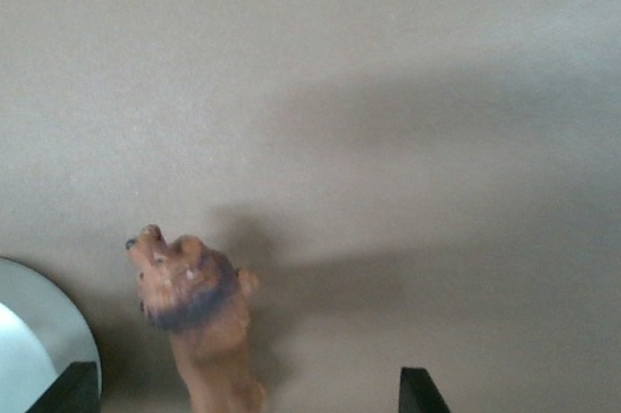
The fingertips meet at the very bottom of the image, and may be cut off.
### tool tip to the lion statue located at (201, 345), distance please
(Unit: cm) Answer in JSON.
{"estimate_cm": 2.8}

